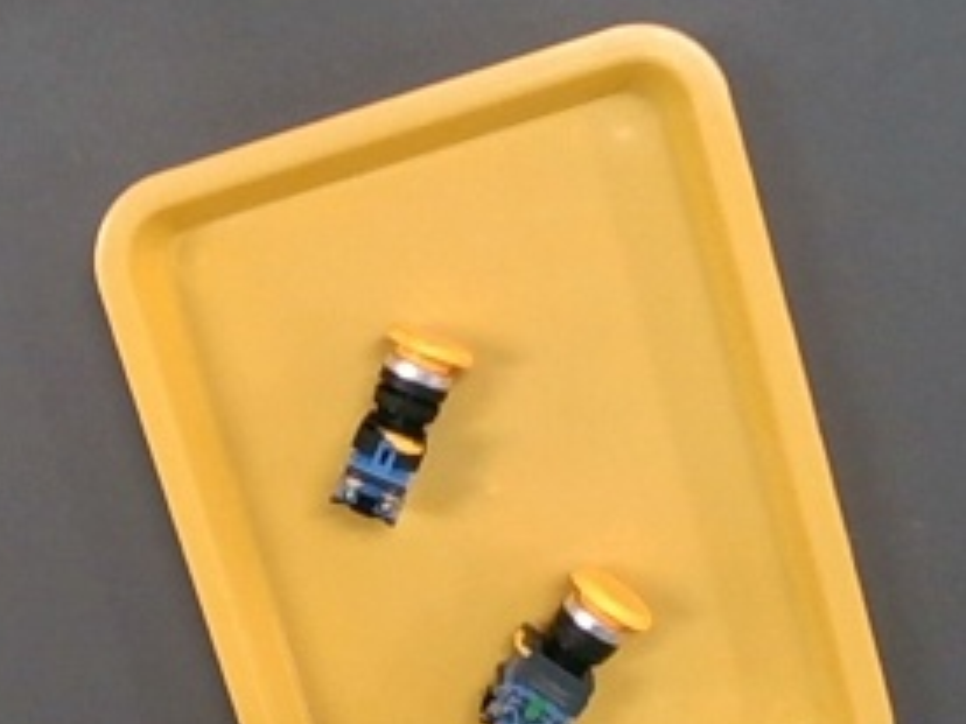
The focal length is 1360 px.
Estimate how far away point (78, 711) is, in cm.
63.2
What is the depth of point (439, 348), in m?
0.562
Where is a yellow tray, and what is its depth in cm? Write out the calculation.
Pixel: (547, 208)
Opposite edges: (194, 577), (808, 393)
Size in pixels = √((808 - 194)² + (577 - 393)²) = 641 px
Real size ≈ 26.3 cm
Depth = focal length × real size / size in pixels = 1360 × 26.3 / 641 = 55.8 cm
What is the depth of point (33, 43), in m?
0.587
